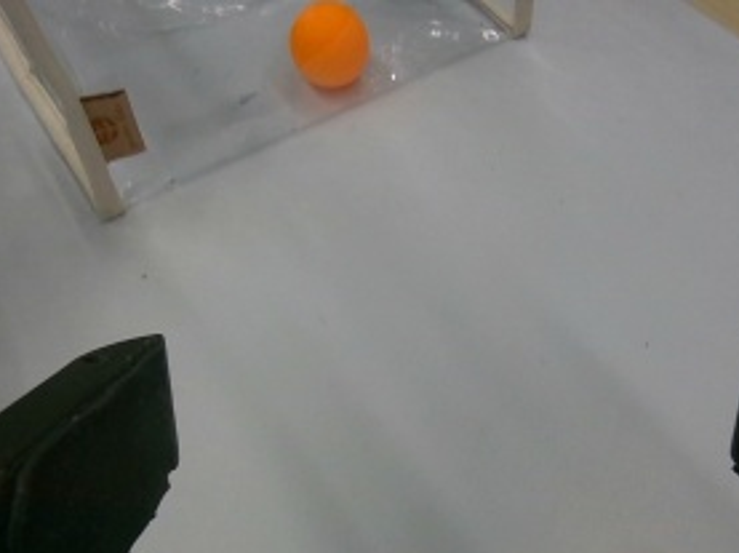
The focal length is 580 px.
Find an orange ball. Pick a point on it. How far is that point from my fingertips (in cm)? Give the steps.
Where the fingertips would meet: pixel (450, 353), depth ≈ 11.2 cm
Orange ball: pixel (329, 41), depth ≈ 28.2 cm
Ahead = object depth - fingertip depth = 28.2 - 11.2 = 17.0 cm
Right of the fingertips ≈ -4.5 cm
Down from the fingertips ≈ -14.2 cm
Distance = √(ahead² + right² + down²) = √(17.0² + (-4.5)² + (-14.2)²) = 22.6 cm
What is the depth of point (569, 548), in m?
0.197
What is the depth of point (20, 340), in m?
0.232
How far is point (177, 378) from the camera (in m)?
0.226
